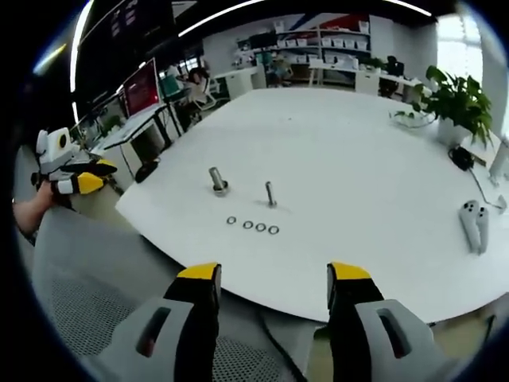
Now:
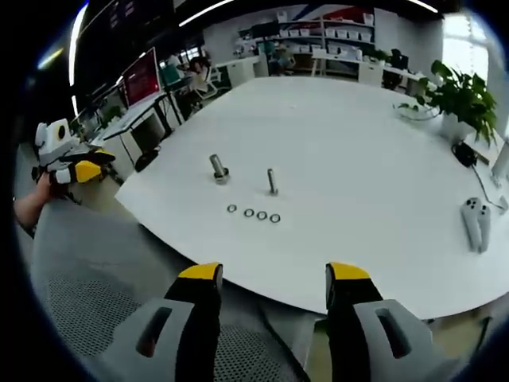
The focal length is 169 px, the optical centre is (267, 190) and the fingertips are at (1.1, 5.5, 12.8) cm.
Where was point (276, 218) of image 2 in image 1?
[275, 230]
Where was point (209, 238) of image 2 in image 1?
[209, 249]
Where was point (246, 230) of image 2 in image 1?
[246, 241]
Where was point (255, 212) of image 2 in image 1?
[254, 224]
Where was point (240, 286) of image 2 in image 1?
[240, 296]
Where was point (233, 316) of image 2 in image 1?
[233, 324]
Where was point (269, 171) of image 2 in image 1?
[267, 184]
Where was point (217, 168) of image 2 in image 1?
[216, 181]
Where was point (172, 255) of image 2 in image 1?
[173, 266]
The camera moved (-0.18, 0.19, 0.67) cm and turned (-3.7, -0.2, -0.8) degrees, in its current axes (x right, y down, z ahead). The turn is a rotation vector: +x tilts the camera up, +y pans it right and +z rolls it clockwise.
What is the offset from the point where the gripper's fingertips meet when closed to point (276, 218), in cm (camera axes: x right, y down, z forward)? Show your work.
In image 1: (275, 230)
Lens distortion: small
With the camera's turn undone = (275, 230) rotated by (3.7, 0.2, 0.8) degrees = (275, 219)
Shift in x = 275 − 276 = -1 px, too small to triangulate
Estimated depth ≈ 28.7 cm
Right of the camera = (x − centre x) × depth ÷ focal length = (276 − 267) × 28.7 ÷ 169 = 1.5 cm
Down from the camera = (y − centre y) × depth ÷ focal length = (218 − 190) × 28.7 ÷ 169 = 4.8 cm
From the fingertips = (right, down, depth) − fingertips = (1.5, 4.8, 28.7) − (1.1, 5.5, 12.8) = (0.4, -0.7, 15.9) cm
Would closing now pinch that exact spot? no
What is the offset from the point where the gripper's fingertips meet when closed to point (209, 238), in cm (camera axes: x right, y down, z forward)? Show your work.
In image 1: (209, 249)
Lens distortion: small
With the camera's turn undone = (209, 249) rotated by (3.7, 0.2, 0.8) degrees = (210, 236)
Shift in y = 236 − 238 = -2 px, too small to triangulate
Estimated depth ≈ 27.9 cm
Right of the camera ≈ -10.4 cm
Down from the camera ≈ 8.5 cm
From the fingertips = (right, down, depth) − fingertips = (-10.4, 8.5, 27.9) − (1.1, 5.5, 12.8) = (-11.5, 3.0, 15.1) cm
Would closing now pinch that exact spot? no
